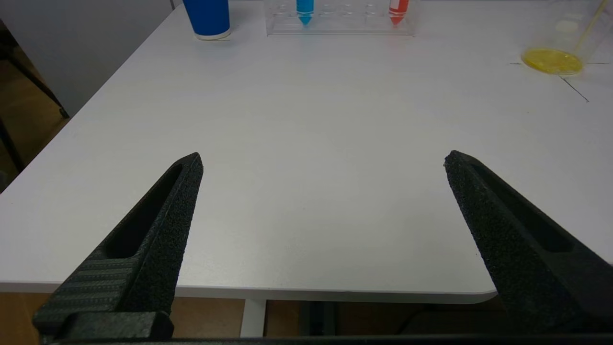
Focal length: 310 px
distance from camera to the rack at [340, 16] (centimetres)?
About 53 cm

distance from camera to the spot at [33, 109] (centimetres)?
About 180 cm

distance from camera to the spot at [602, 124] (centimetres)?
About 37 cm

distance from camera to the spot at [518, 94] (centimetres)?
About 41 cm

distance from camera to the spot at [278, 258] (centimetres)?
About 26 cm

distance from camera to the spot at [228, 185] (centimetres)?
About 31 cm

